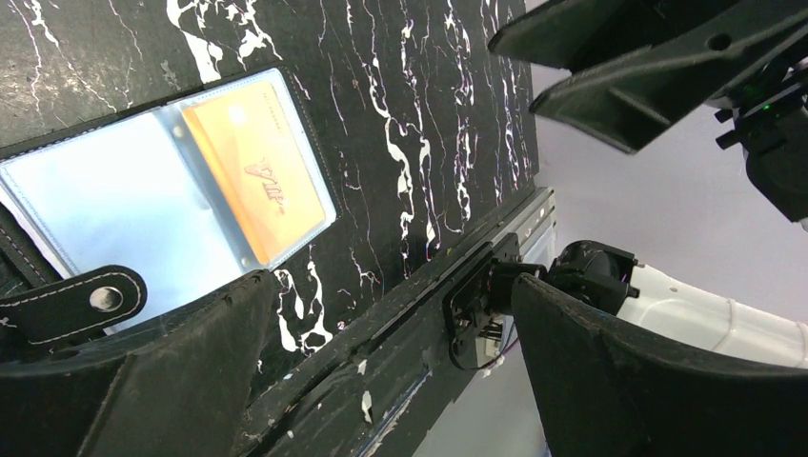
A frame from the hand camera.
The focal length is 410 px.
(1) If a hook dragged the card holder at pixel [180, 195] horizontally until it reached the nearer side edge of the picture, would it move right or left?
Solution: Left
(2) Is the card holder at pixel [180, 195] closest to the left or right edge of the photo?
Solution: Left
